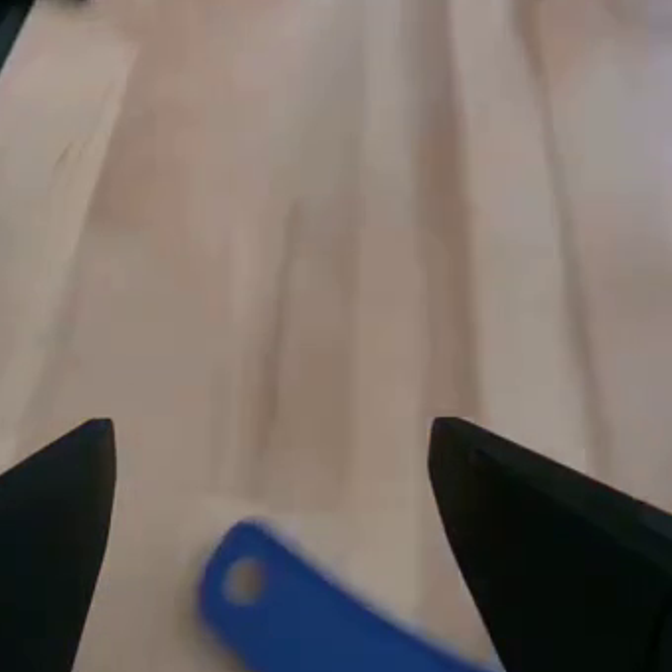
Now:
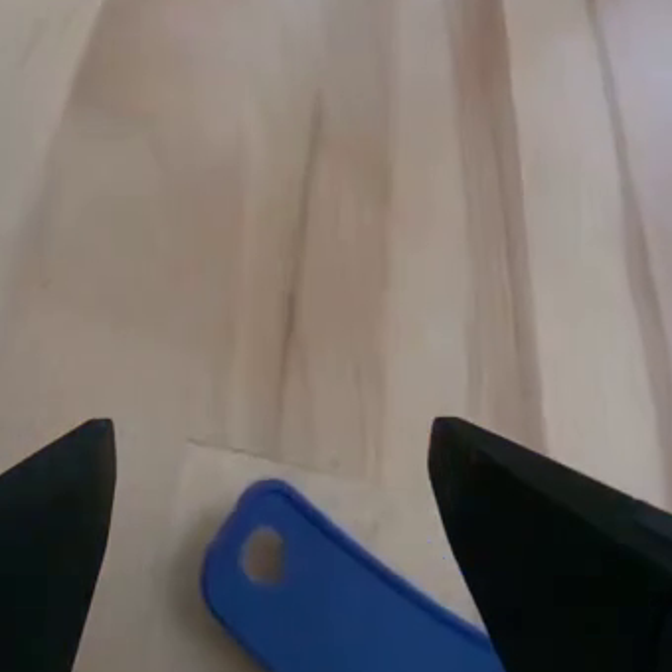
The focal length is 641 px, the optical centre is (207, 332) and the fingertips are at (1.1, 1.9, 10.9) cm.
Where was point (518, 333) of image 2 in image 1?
[471, 395]
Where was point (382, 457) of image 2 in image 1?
[350, 497]
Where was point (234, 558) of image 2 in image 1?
[219, 582]
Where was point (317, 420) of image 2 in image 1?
[293, 469]
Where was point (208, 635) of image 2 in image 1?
[202, 647]
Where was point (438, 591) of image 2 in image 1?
[400, 610]
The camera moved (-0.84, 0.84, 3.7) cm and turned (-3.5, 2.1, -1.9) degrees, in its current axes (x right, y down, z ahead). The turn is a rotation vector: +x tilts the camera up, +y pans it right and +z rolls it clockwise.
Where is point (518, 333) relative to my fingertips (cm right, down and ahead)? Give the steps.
Same point in image 1: (471, 395)
Lens distortion: small
Without the rotation = (471, 395) rotated by (3.5, -2.1, 1.9) degrees = (441, 363)
Disparity in x = 441 − 518 = -77 px
Pixels from centre = 441 − 207 = 234 px
Depth = (focal length × move right − pixels from centre × move ahead) ÷ disparity = (641 × (-0.84) − 234 × 3.7) ÷ (-77) = (-538.44 − 865.8) ÷ (-77) = -1404.24 ÷ (-77) = 18.2 cm
Right of the camera = (x − centre x) × depth ÷ focal length = (518 − 207) × 18.2 ÷ 641 = 8.8 cm
Down from the camera = (y − centre y) × depth ÷ focal length = (333 − 332) × 18.2 ÷ 641 = 0.0 cm
From the fingertips = (right, down, depth) − fingertips = (8.8, 0.0, 18.2) − (1.1, 1.9, 10.9) = (7.7, -1.9, 7.3) cm
Between the fingers? no
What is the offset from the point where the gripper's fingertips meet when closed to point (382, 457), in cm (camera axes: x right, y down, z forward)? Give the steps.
Same point in image 1: (350, 497)
Lens distortion: small
Without the rotation = (350, 497) rotated by (3.5, -2.1, 1.9) degrees = (319, 459)
Disparity in x = 319 − 382 = -63 px
Pixels from centre = 319 − 207 = 112 px
Depth = (focal length × move right − pixels from centre × move ahead) ÷ disparity = (641 × (-0.84) − 112 × 3.7) ÷ (-63) = (-538.44 − 414.4) ÷ (-63) = -952.84 ÷ (-63) = 15.1 cm
Right of the camera = (x − centre x) × depth ÷ focal length = (382 − 207) × 15.1 ÷ 641 = 4.1 cm
Down from the camera = (y − centre y) × depth ÷ focal length = (457 − 332) × 15.1 ÷ 641 = 2.9 cm
From the fingertips = (right, down, depth) − fingertips = (4.1, 2.9, 15.1) − (1.1, 1.9, 10.9) = (3.0, 1.0, 4.2) cm
Between the fingers? no
